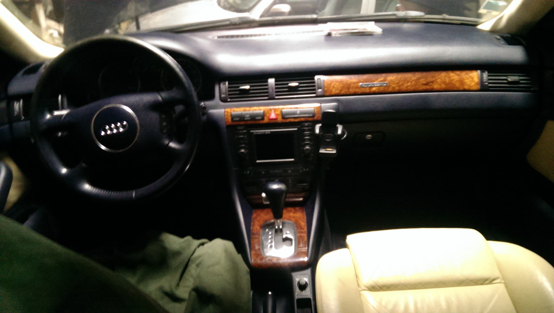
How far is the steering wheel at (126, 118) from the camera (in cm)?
96.4
